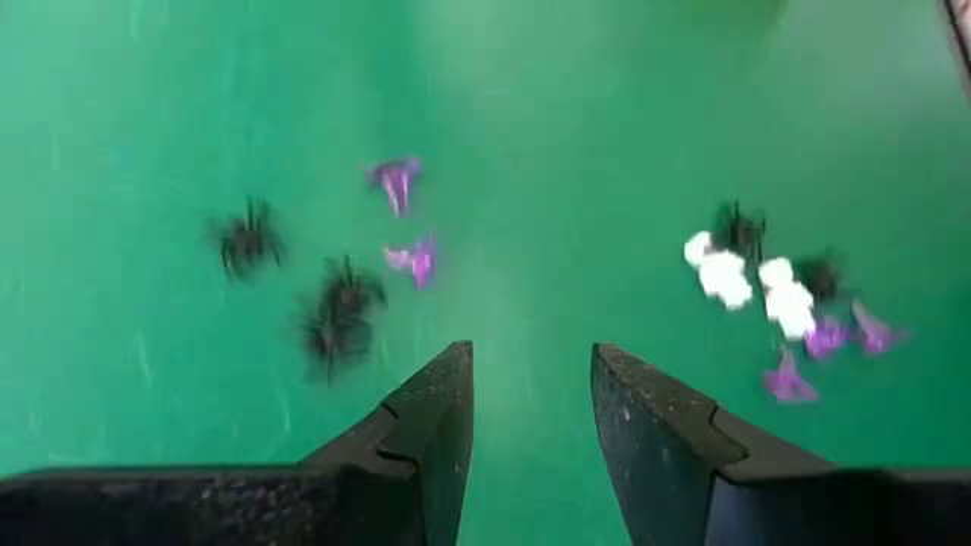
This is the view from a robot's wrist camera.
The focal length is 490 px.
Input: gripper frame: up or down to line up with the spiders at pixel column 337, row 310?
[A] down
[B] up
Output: [A] down
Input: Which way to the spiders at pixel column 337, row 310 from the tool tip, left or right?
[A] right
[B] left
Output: [B] left
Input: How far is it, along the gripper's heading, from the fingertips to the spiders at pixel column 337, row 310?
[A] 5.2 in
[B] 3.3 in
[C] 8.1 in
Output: [B] 3.3 in
